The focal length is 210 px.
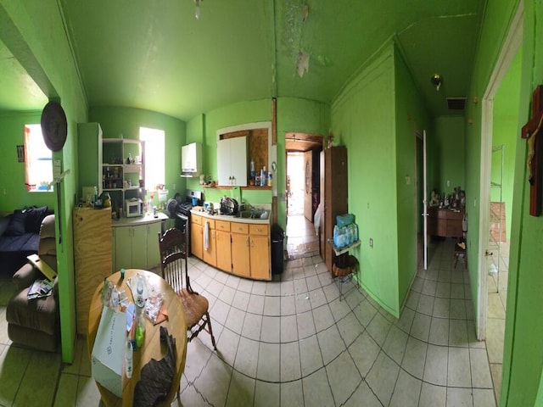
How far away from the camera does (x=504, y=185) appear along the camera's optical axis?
2.94 meters

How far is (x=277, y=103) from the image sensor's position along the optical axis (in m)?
2.51

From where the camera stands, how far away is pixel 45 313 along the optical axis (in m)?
1.48

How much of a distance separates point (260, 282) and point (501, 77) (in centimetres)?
226

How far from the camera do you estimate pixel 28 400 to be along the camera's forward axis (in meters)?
1.17

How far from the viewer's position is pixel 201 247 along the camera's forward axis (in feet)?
9.23

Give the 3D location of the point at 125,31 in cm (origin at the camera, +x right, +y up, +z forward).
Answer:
(-101, 120, 145)

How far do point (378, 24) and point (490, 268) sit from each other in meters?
2.74

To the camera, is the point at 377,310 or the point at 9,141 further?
the point at 9,141

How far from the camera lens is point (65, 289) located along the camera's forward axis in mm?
1435

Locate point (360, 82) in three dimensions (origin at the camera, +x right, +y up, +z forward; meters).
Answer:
(0.74, 1.00, 1.72)

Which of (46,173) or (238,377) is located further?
(46,173)

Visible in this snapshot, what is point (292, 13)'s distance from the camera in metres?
1.19

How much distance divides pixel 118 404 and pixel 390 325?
1.27m

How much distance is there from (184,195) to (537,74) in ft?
12.7

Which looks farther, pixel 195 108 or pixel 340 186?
pixel 195 108

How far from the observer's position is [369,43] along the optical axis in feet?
4.71

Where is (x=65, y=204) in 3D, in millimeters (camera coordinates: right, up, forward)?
(-1474, -9, 1484)

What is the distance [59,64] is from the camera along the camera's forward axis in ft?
4.53

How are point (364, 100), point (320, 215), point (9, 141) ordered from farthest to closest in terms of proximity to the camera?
point (9, 141) > point (320, 215) > point (364, 100)

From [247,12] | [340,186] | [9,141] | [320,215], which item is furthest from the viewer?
[9,141]

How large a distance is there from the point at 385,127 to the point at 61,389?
2681 mm

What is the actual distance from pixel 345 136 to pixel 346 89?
16.5 inches
